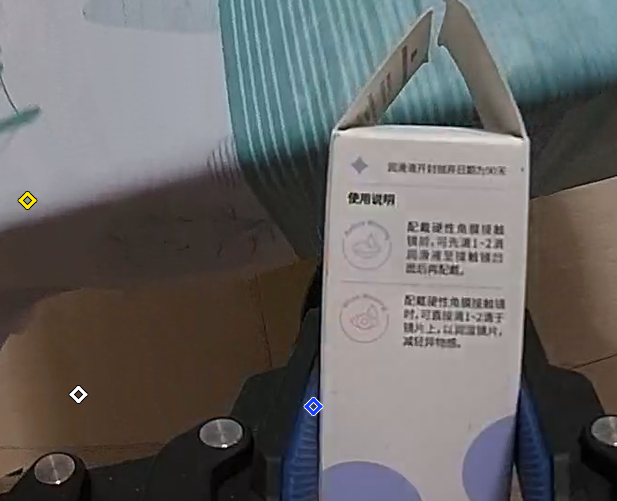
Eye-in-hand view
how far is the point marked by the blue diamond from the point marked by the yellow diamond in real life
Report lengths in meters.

0.150 meters

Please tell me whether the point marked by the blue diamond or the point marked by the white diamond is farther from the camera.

The point marked by the white diamond

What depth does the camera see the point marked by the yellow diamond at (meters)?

0.197 meters

